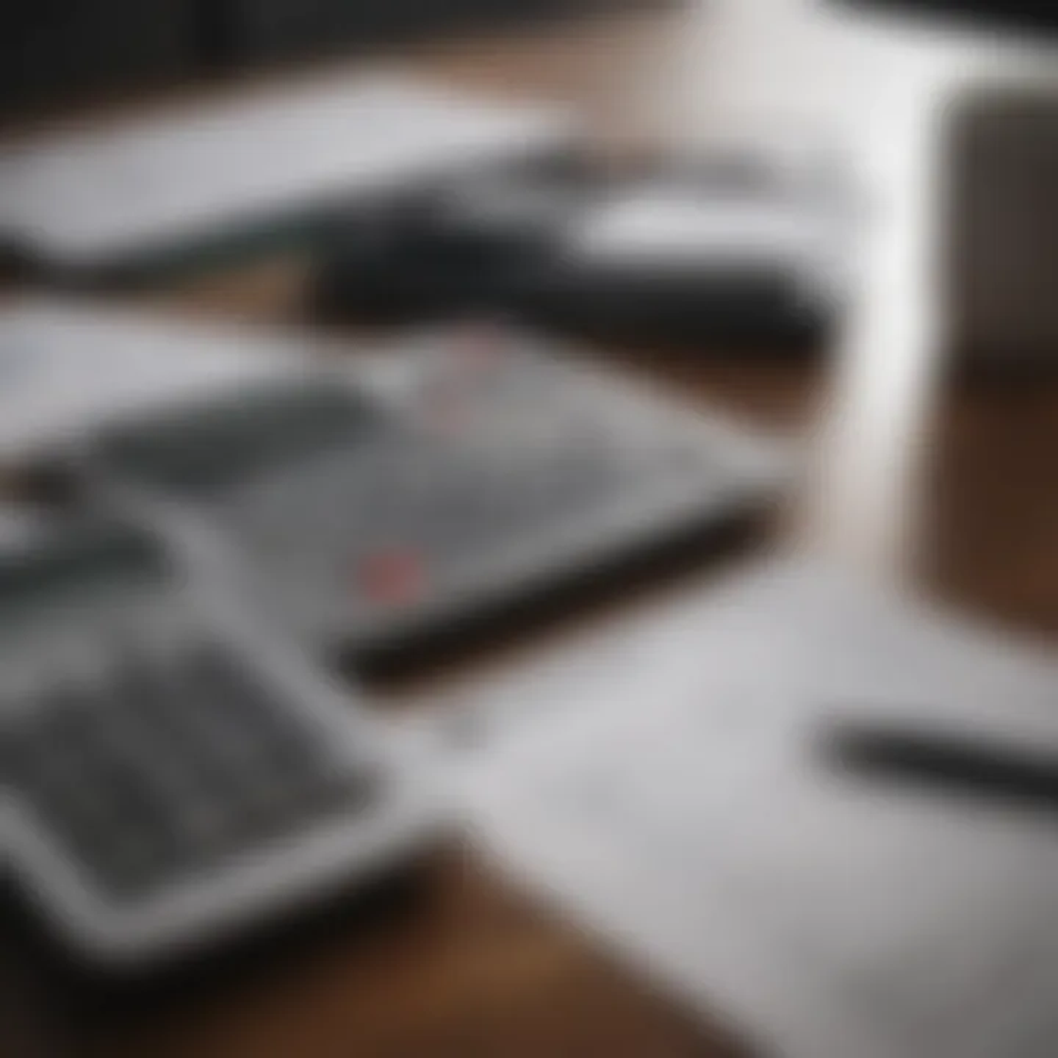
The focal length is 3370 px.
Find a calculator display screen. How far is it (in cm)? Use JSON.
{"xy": [240, 435], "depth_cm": 94.8}
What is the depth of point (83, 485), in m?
0.932
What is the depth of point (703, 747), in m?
0.821
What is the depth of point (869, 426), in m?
0.977
